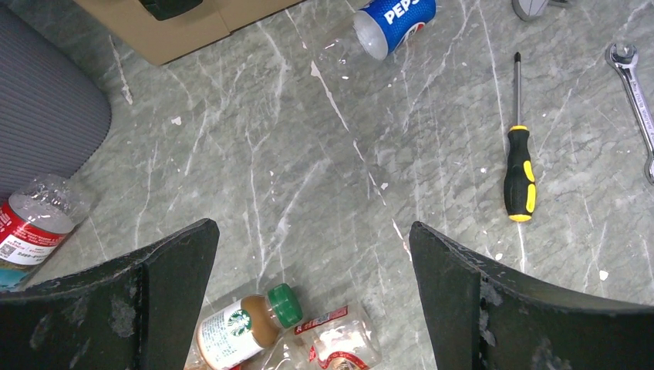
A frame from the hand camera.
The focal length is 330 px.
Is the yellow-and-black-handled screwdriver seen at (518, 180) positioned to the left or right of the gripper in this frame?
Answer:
Easy: right.
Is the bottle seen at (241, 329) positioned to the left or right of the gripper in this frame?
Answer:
Easy: left.
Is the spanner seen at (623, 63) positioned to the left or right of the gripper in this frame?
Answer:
Easy: right.
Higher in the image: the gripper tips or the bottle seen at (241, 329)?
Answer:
In the image, the gripper tips appear higher than the bottle seen at (241, 329).
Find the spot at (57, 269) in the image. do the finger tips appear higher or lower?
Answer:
In the image, the finger tips appear higher than the spot at (57, 269).
